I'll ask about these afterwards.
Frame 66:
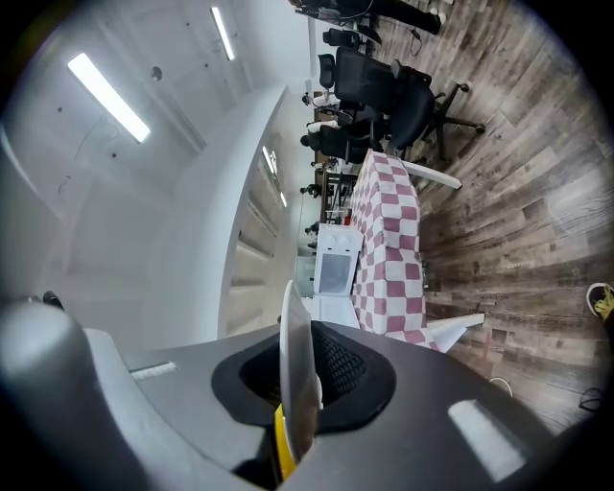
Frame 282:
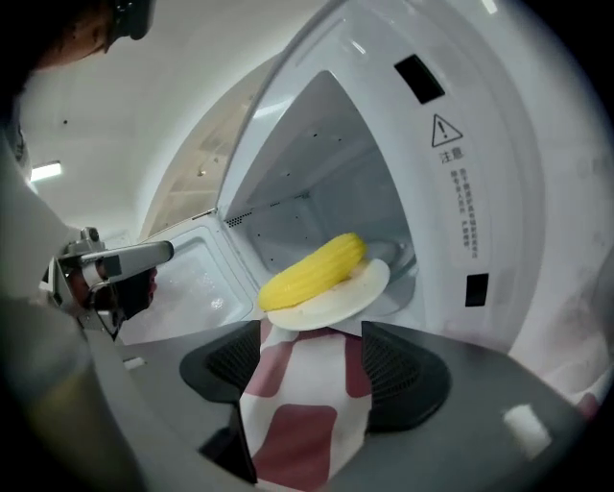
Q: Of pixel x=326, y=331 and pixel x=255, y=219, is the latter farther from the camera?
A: Yes.
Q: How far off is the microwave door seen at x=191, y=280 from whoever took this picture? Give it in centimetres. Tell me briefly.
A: 22.2cm.
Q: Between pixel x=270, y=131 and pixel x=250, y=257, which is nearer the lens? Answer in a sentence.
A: Pretty sure it's pixel x=270, y=131.
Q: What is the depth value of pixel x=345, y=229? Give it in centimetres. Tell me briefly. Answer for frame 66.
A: 81.6cm, roughly.
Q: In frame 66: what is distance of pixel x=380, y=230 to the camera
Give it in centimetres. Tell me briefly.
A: 58.6cm, roughly.
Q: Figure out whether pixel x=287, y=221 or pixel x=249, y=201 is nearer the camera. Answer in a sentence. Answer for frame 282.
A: The nearer one is pixel x=249, y=201.
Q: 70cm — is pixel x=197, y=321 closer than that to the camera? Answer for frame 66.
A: No.
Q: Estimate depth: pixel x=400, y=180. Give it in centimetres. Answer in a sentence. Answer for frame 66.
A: The camera is 64.0cm from pixel x=400, y=180.
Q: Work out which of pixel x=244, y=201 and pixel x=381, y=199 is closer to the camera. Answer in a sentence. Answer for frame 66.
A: The closer one is pixel x=381, y=199.
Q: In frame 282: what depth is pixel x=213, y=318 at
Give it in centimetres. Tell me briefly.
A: Depth: 23.0cm.
